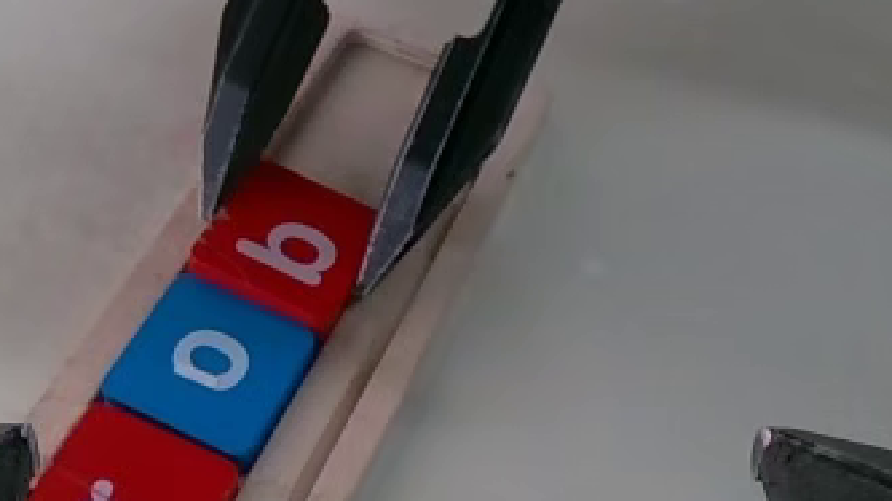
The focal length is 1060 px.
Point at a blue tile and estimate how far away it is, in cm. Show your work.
Position in the image: (215, 365)
Endpoints: (139, 330), (287, 404)
Size in the image = sqrt((287 - 139)**2 + (404 - 330)**2) = 165 px
Real size ~ 3.2 cm
Distance from the camera = focal length * real size / size in the image = 1060 * 3.2 / 165 = 20.6 cm
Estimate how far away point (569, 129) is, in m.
0.247
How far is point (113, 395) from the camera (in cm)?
19.4
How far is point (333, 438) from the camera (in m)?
0.198
